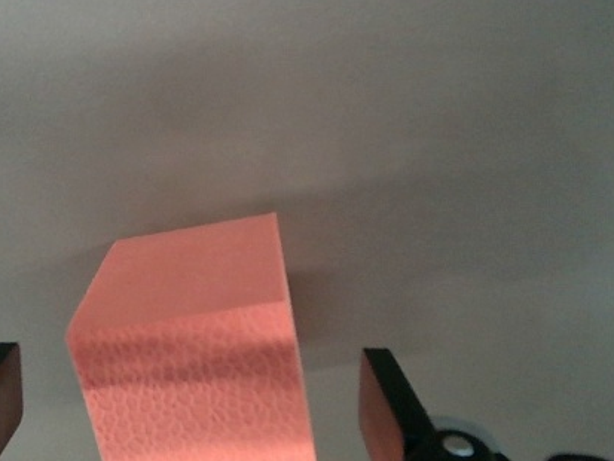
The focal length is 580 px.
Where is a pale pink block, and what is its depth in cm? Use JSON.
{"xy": [182, 333], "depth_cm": 14.4}
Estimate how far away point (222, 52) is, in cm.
17.6
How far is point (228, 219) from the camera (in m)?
0.20
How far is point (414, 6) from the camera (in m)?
0.17
